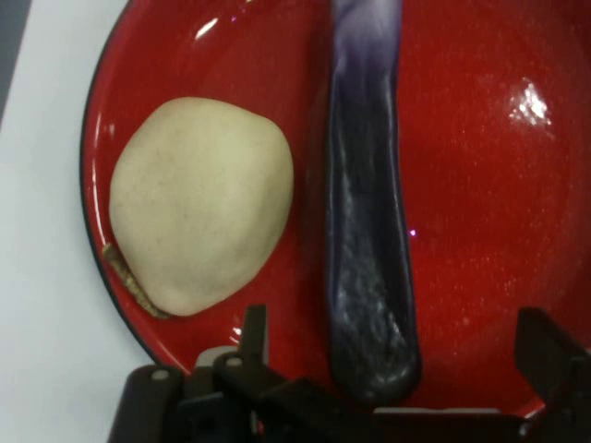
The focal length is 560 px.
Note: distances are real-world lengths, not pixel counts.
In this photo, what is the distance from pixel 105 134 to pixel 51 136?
44 mm

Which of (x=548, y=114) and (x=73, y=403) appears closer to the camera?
(x=548, y=114)

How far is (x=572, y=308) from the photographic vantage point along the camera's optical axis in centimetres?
22.8

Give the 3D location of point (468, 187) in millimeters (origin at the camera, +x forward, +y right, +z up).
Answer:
(244, 75, 14)

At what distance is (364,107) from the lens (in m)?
0.221

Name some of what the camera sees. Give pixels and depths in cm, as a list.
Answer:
- potato (199, 244): 20.8 cm
- eggplant (369, 232): 21.8 cm

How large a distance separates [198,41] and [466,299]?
0.548 ft

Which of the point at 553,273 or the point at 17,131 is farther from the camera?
the point at 17,131

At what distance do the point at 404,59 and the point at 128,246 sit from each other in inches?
5.63

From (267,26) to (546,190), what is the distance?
0.143 meters

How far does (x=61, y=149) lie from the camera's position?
27.3 centimetres

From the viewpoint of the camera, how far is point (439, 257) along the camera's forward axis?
0.245 metres

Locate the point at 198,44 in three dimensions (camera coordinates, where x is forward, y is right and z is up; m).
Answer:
(0.258, -0.045, 0.081)

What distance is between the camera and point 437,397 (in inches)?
9.20

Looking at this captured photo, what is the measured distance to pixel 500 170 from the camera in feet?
0.794

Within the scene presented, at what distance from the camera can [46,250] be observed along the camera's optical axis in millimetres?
273

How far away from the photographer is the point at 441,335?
9.59 inches

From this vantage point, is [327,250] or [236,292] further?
[236,292]
